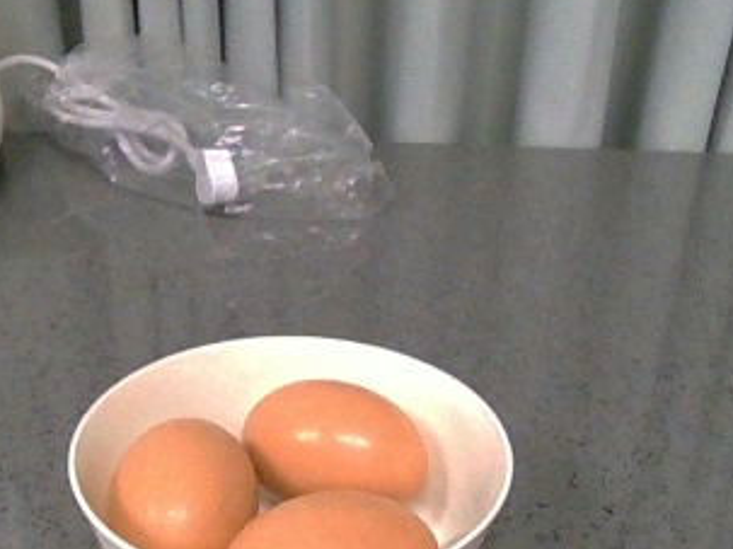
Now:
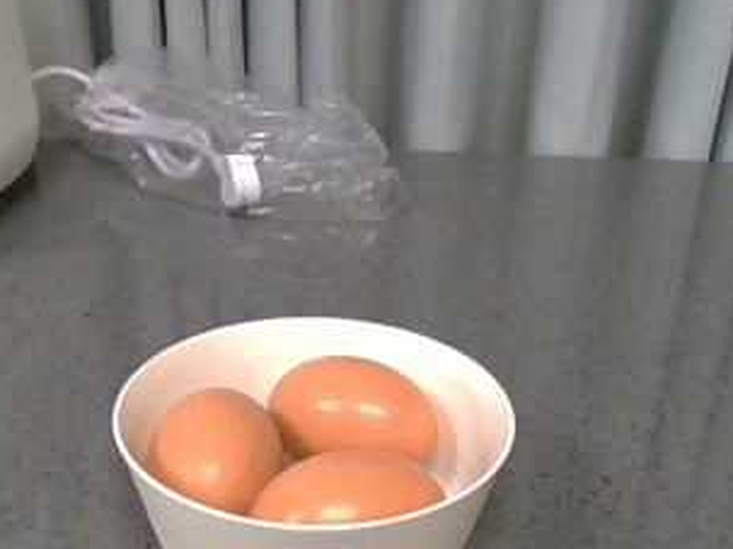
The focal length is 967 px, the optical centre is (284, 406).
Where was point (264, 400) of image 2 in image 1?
[238, 430]
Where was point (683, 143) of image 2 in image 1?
[679, 133]
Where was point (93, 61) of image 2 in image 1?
[61, 49]
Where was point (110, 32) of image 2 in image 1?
[79, 18]
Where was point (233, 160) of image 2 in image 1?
[209, 155]
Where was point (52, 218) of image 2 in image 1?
[17, 218]
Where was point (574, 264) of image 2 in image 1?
[568, 266]
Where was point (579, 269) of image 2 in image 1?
[573, 271]
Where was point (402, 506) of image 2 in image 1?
out of view
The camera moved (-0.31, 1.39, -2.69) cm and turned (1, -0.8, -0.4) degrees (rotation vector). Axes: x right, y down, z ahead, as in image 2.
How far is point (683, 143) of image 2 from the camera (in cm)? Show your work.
Match in image 1: (679, 133)
Lens distortion: small
Without the rotation = (679, 133) rotated by (-1, 0.8, 0.4) degrees = (695, 152)
Disparity in x = 695 - 683 = 12 px
Pixels from centre = 695 - 284 = 411 px
Depth = (focal length * move right - pixels from centre * move ahead) / disparity = (967 * (-0.31) - 411 * (-2.69)) / 12 = (-299.77 - (-1105.59)) / 12 = 805.82 / 12 = 67.2 cm
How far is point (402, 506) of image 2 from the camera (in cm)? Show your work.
Match in image 1: out of view, so can't triangulate
Depth by eye: about 25.7 cm
